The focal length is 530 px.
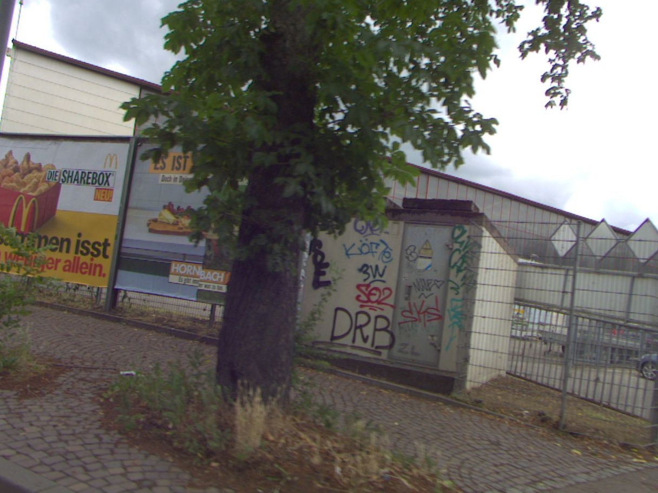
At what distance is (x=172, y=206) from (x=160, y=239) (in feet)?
1.91

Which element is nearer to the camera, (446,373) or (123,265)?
(446,373)

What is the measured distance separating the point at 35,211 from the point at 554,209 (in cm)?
3605

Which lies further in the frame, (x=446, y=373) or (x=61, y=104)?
(x=61, y=104)

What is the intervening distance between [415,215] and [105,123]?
68.4 ft

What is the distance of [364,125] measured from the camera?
3.53m

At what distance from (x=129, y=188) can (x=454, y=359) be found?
6.26 metres

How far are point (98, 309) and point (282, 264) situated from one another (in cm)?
686

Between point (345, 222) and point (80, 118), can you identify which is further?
point (80, 118)

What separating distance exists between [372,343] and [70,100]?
21525mm

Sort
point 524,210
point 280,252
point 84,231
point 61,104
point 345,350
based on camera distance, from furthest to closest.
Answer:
1. point 524,210
2. point 61,104
3. point 84,231
4. point 345,350
5. point 280,252

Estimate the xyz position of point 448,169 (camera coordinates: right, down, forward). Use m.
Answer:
(0.94, -0.58, 4.14)

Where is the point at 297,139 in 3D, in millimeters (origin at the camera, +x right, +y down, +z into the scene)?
(-217, -731, 3825)

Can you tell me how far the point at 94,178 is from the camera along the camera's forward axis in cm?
1003

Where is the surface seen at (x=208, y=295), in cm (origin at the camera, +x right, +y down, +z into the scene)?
(-193, 77, 860)

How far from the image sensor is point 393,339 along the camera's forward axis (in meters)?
8.04

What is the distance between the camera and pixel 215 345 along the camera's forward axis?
8.33 m

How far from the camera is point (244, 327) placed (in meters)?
4.02

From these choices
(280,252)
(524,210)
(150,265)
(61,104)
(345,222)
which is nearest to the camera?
(280,252)

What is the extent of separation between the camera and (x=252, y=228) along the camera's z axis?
161 inches

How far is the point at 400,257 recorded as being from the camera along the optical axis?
27.0 ft

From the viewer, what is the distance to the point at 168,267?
9078 millimetres

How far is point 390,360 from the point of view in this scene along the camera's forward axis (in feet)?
26.3
